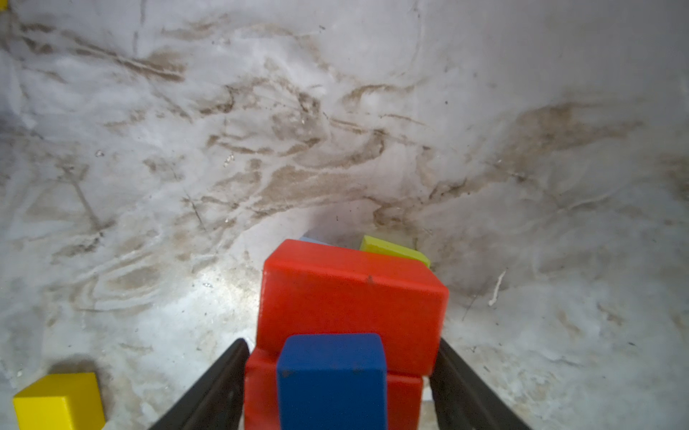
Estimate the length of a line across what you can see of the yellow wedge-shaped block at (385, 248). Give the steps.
Physical size ≈ 3.3 cm
Edges: (361, 242), (428, 259)
Size in pixels = √((428 - 361)² + (259 - 242)²) = 69 px
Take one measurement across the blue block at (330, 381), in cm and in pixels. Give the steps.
Physical size ≈ 2.8 cm
Edges: (277, 381), (386, 381)
Size in pixels = 386 - 277 = 109 px
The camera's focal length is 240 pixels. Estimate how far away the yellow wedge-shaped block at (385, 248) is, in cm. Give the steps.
Distance = focal length × physical size / size in pixels = 240 × 3.3 / 69 = 11.5 cm
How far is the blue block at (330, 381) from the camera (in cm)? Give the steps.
Distance = focal length × physical size / size in pixels = 240 × 2.8 / 109 = 6.2 cm
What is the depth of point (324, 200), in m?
0.118
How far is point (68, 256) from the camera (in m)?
0.125
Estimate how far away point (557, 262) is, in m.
0.118
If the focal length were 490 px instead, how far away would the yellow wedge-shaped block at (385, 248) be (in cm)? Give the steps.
Distance = focal length × physical size / size in pixels = 490 × 3.3 / 69 = 23.4 cm
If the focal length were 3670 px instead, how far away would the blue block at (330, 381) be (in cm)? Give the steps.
Distance = focal length × physical size / size in pixels = 3670 × 2.8 / 109 = 94.3 cm
